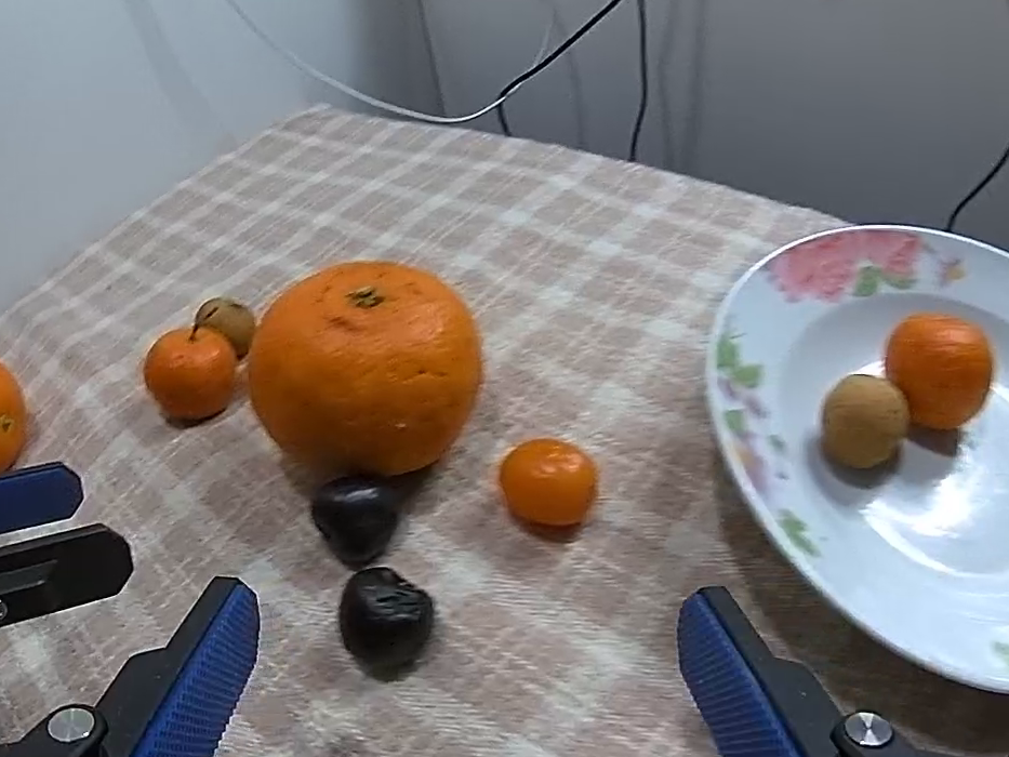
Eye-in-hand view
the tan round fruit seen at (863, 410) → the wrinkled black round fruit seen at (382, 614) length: 14.3 cm
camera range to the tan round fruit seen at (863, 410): 16.5 cm
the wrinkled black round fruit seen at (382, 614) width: 2.4 cm
